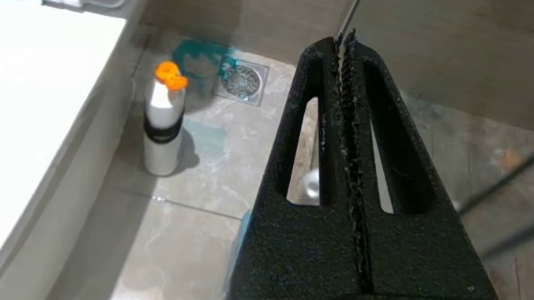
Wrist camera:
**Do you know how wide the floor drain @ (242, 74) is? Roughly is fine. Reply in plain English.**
It measures about 9 centimeters.

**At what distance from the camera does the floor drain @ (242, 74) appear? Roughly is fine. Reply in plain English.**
Looks like 107 centimeters.

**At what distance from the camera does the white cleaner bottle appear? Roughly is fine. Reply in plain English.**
Approximately 72 centimeters.

